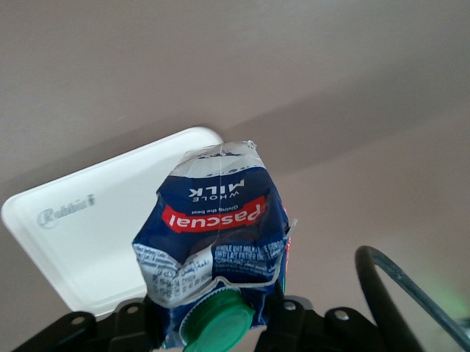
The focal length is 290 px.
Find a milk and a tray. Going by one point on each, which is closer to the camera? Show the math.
Milk: at (216, 235), depth ≈ 11.7 cm
Tray: at (81, 226), depth ≈ 38.7 cm
Compare the depths: 11.7 < 38.7
Closer to the camera: milk
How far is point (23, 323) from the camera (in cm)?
43.5
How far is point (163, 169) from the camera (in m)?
0.370
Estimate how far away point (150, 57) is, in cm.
32.9
